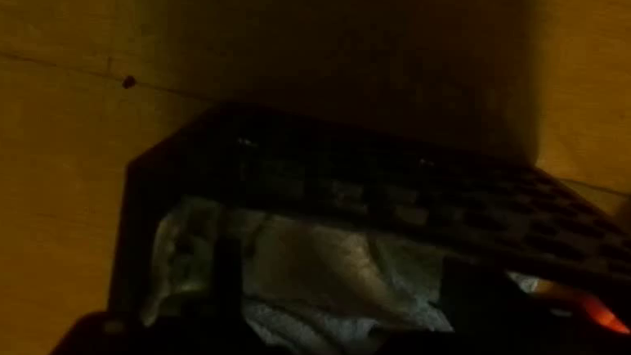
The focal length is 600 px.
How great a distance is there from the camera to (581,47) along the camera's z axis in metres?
0.248

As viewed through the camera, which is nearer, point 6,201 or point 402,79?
point 402,79

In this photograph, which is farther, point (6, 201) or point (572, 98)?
point (6, 201)

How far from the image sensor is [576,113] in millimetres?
255

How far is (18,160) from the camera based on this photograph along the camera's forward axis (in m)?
0.268

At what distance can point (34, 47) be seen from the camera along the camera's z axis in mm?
255

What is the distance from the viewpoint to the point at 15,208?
0.902ft

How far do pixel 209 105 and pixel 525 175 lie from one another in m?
0.129

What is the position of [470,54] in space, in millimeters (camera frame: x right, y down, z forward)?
(60, -49, 250)

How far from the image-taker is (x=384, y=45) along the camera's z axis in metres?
0.250

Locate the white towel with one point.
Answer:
(314, 261)

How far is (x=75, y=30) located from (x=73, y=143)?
0.051 meters

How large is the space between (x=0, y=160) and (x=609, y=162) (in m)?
0.266

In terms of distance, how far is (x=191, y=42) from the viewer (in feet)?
0.827

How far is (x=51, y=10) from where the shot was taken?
0.251 metres

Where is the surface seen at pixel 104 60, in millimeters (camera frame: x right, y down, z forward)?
(-93, -51, 255)

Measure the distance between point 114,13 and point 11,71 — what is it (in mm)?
57
